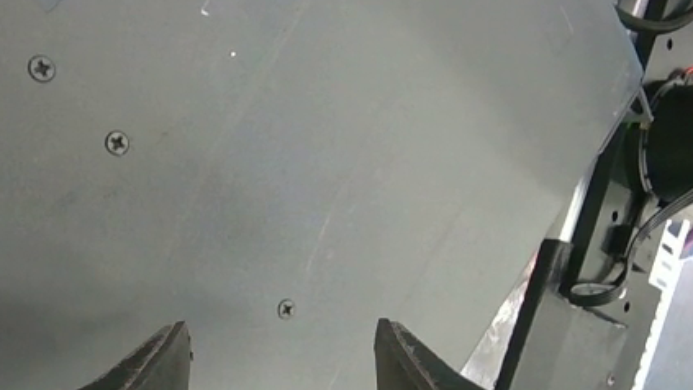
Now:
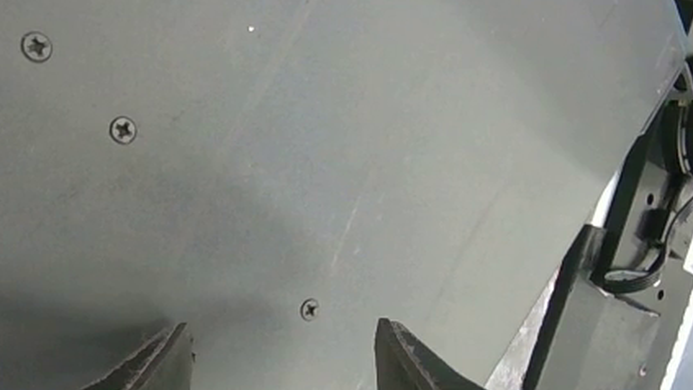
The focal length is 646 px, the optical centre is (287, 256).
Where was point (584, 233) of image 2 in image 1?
[549, 247]
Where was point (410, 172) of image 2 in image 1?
[379, 185]
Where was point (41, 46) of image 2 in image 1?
[46, 68]
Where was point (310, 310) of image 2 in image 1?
[286, 309]
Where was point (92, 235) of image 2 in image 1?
[88, 236]
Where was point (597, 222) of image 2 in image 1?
[564, 237]
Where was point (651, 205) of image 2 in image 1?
[615, 222]
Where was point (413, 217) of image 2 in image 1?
[383, 226]
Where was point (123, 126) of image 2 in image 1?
[117, 140]
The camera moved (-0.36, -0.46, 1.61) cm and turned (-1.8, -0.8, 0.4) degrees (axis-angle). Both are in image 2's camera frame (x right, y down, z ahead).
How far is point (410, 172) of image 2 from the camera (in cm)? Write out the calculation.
Match in image 1: (379, 185)
Lens distortion: small
Without the rotation = (379, 185) rotated by (1.8, 0.8, -0.4) degrees = (388, 164)
Disparity in x = 388 - 410 = -22 px
Pixels from centre = 388 - 287 = 101 px
Depth = (focal length · move right - pixels from centre · move ahead) / disparity = (646 · (-0.36) - 101 · 1.61) / (-22) = (-232.56 - 162.61) / (-22) = -395.17 / (-22) = 18.0 cm
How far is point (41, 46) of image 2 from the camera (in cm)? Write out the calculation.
Match in image 1: (46, 68)
Lens distortion: small
Without the rotation = (46, 68) rotated by (1.8, 0.8, -0.4) degrees = (53, 48)
Disparity in x = 53 - 41 = 12 px
Pixels from centre = 53 - 287 = -234 px
Depth = (focal length · move right - pixels from centre · move ahead) / disparity = (646 · (-0.36) - (-234) · 1.61) / 12 = (-232.56 - (-376.74)) / 12 = 144.18 / 12 = 12.0 cm
